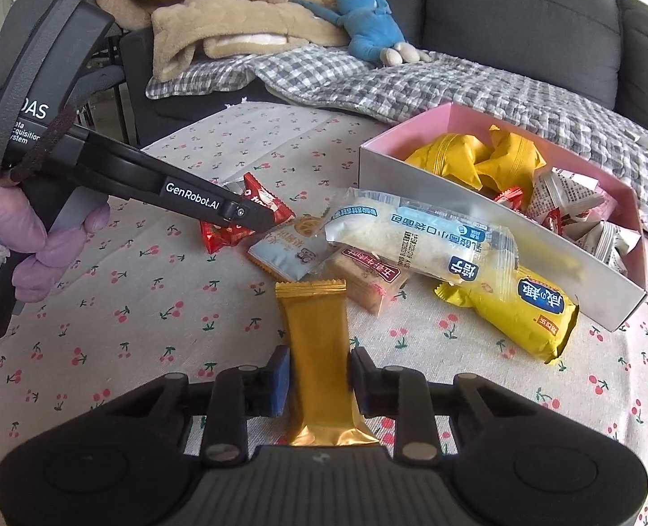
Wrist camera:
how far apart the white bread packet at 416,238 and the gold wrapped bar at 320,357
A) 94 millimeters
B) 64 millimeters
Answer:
A) 94 millimeters
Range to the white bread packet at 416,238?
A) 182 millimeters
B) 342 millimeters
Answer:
A) 182 millimeters
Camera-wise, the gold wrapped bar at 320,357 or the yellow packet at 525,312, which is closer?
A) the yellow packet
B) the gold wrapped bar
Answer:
B) the gold wrapped bar
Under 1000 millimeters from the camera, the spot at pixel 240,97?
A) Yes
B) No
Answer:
A) Yes
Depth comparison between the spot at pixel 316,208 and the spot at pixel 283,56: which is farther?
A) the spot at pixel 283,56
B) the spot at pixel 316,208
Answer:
A) the spot at pixel 283,56
